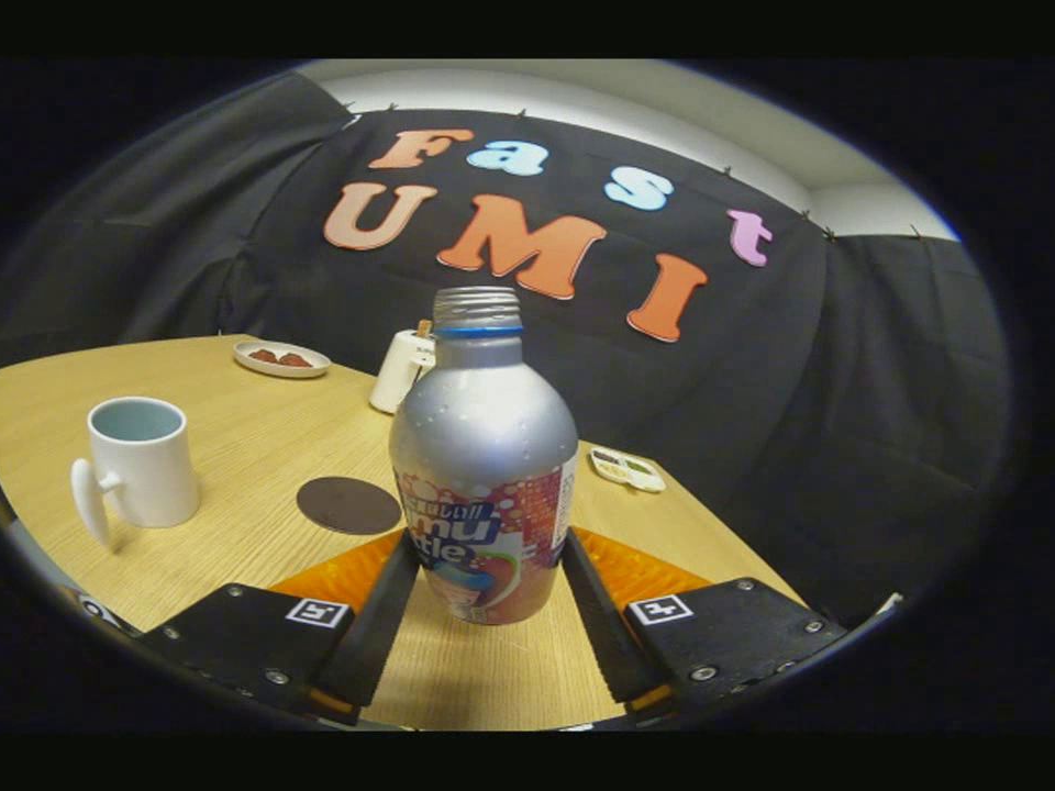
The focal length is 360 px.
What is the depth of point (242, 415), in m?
0.41
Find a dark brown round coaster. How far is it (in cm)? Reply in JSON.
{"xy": [344, 503], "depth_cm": 33.2}
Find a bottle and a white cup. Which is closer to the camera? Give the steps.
Bottle: at (481, 424), depth ≈ 10.5 cm
White cup: at (408, 360), depth ≈ 62.5 cm
Compare the depths: 10.5 < 62.5
Closer: bottle
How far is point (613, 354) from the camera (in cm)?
84.1
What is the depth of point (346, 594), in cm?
8.9
